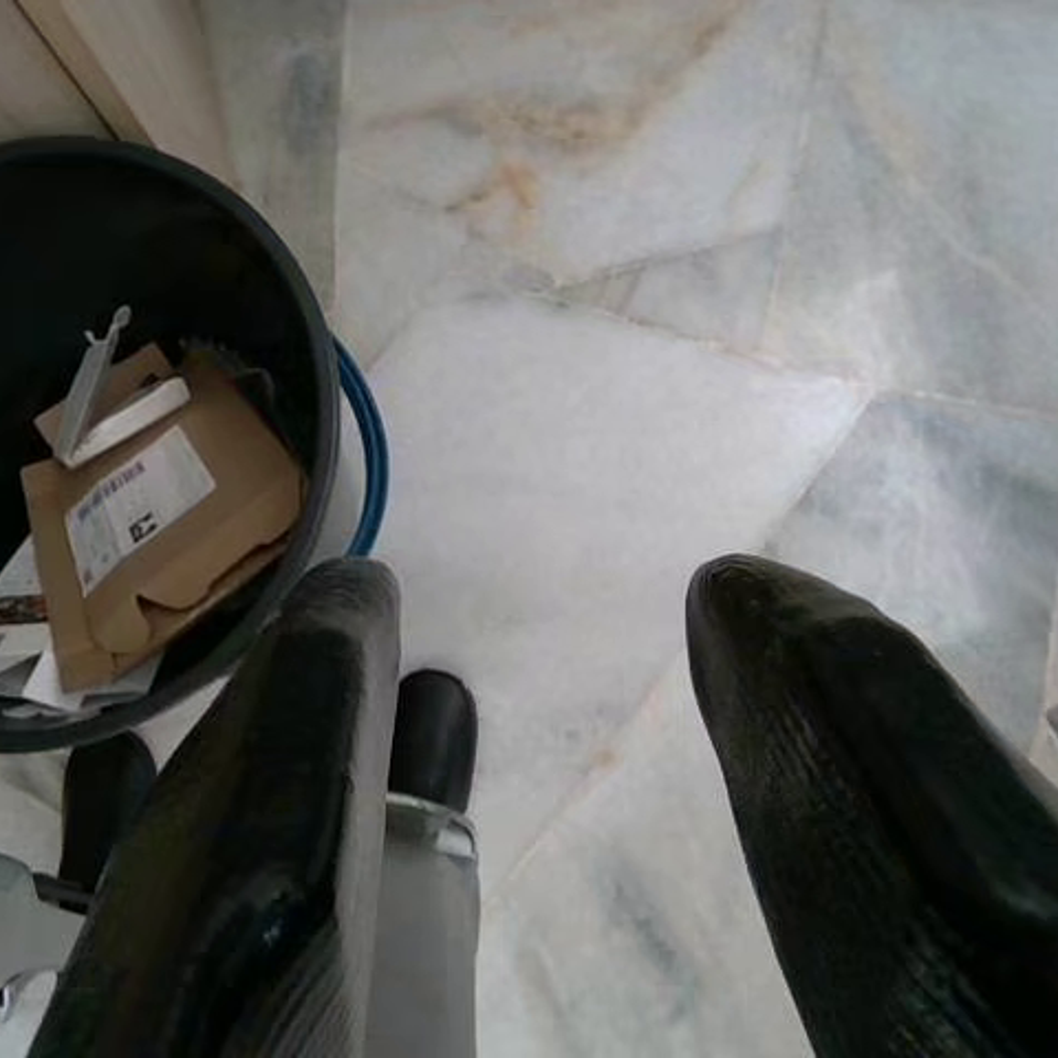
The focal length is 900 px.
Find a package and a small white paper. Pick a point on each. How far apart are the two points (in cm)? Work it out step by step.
Package: at (164, 523), depth ≈ 47.1 cm
Small white paper: at (164, 479), depth ≈ 48.6 cm
Difference in the image plane ≈ 2.4 cm
Depth difference = 48.6 - 47.1 = 1.5 cm
Distance = √(difference in the image plane² + depth difference²) = √(2.4² + 1.5²) = 2.8 cm
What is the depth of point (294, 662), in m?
0.070
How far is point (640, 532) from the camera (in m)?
0.658
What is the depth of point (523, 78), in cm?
68.9
